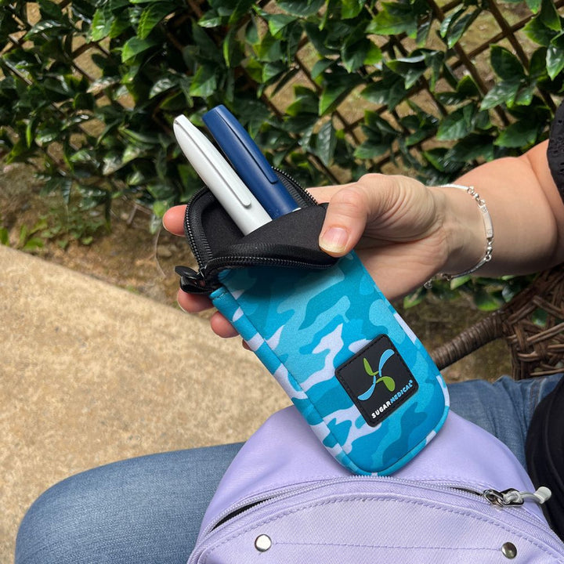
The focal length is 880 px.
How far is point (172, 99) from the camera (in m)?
0.769
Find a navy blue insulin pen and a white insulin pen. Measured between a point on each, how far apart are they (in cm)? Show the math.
Navy blue insulin pen: at (249, 162), depth ≈ 47.1 cm
White insulin pen: at (219, 178), depth ≈ 46.5 cm
Difference across the image ≈ 1.8 cm
Depth difference = 47.1 − 46.5 = 0.6 cm
Distance = √(difference across the image² + depth difference²) = √(1.8² + 0.6²) = 1.9 cm
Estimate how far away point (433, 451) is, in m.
0.465
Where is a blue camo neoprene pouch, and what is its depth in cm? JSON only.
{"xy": [320, 334], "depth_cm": 44.7}
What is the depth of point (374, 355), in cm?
45.0
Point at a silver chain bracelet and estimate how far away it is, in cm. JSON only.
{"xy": [486, 229], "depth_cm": 57.9}
